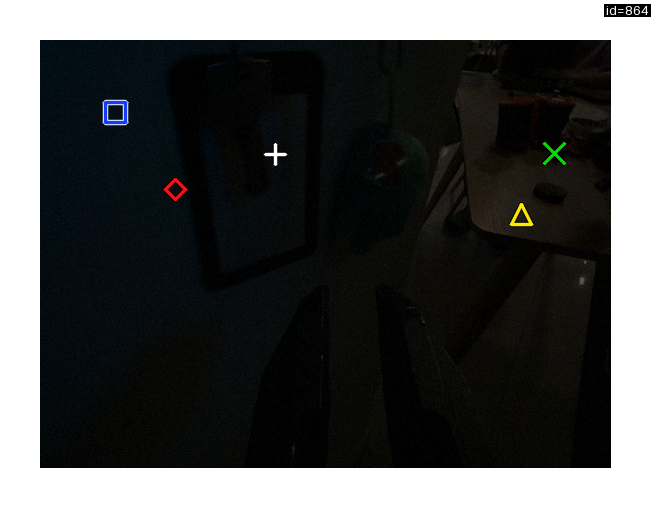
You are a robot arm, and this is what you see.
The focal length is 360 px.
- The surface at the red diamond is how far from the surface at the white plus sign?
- 5.0 cm.
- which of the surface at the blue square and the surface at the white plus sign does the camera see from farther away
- The surface at the white plus sign.
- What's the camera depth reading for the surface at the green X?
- 70.8 cm.
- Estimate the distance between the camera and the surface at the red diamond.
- 13.7 cm.
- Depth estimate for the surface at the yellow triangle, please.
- 53.6 cm.
